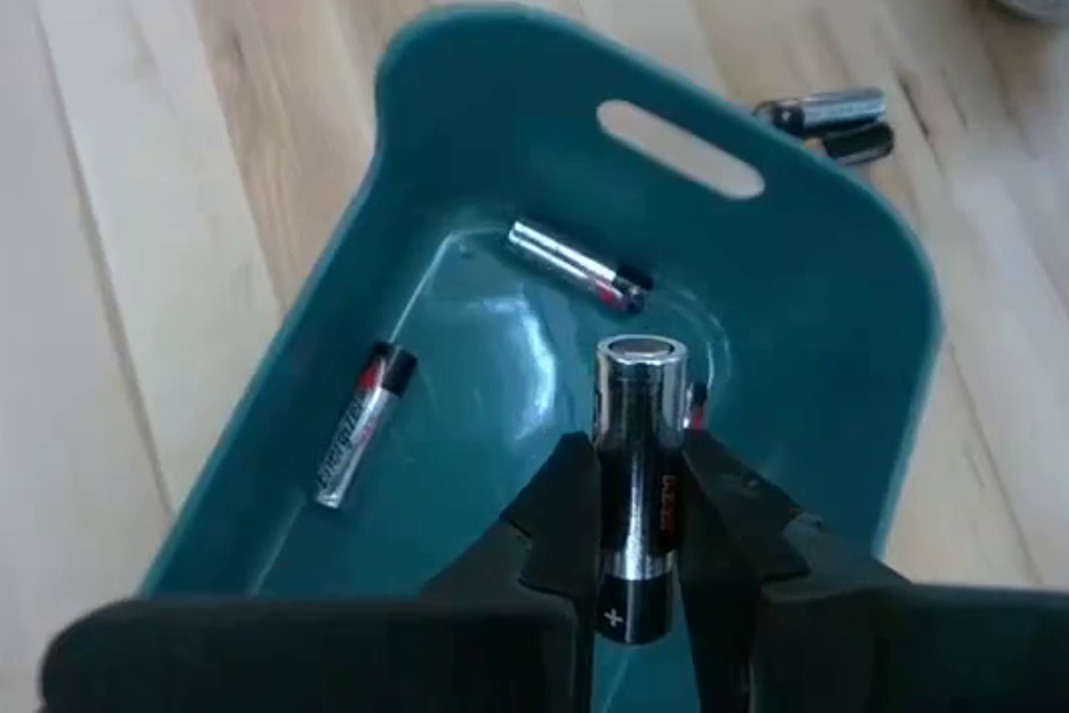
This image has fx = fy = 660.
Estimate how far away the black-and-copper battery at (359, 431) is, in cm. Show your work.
Physical size ≈ 4.9 cm
Edge pixels: (325, 504), (399, 347)
Apparent size = √((399 − 325)² + (504 − 347)²) = 174 px
Distance from the camera = focal length × physical size ÷ apparent size = 660 × 4.9 ÷ 174 = 18.6 cm
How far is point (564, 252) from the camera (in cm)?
20.7
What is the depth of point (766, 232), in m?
0.183
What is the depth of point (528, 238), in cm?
20.7
